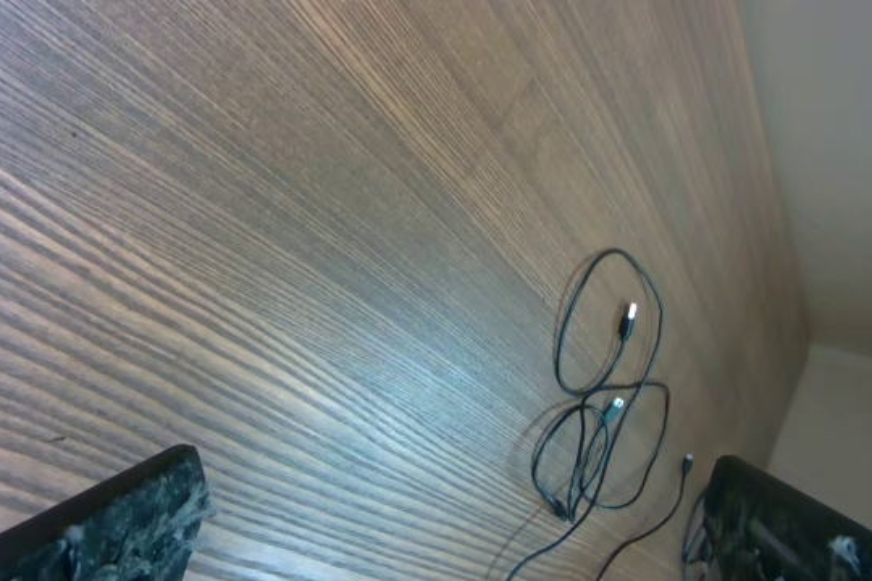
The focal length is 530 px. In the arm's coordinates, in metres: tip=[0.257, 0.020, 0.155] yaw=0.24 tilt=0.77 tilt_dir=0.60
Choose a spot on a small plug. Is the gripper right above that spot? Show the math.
Small plug: at (632, 309)
Going straight down, the gripper lands at: (186, 303)
Offset right in the image ≈ 0.376 m
Offset up in the image ≈ -0.062 m
Image right, in the arm's axes = (cos(yaw), sin(yaw)) = (cos(0.24), sin(0.24)) = (0.971, 0.238)
Image up, in the arm's axes = (-sin(yaw), cos(yaw)) = (-0.238, 0.971)
Move = offset right × image right + offset up × image up = 0.376 × (0.971, 0.238) + (-0.062) × (-0.238, 0.971) = (0.380, 0.029) m
Goal = tip + move = (0.257, 0.020) + (0.380, 0.029) = (0.637, 0.049) m
Distance to move = √(0.380² + 0.029²) = 0.381 m
Lined up (within 0.02 m)? 0.381 ≥ 0.02, so no
